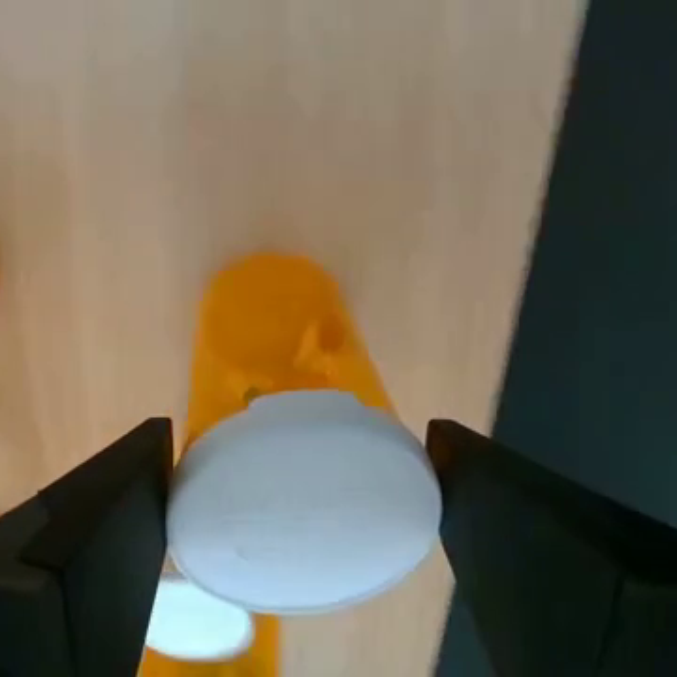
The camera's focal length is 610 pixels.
**Quick check: the white cap at 305,504 wider than 3 inches?**
no

**How far back from the lens is the white cap at 305,504 (inches)? No need to be exact.**
Depth: 3 inches.

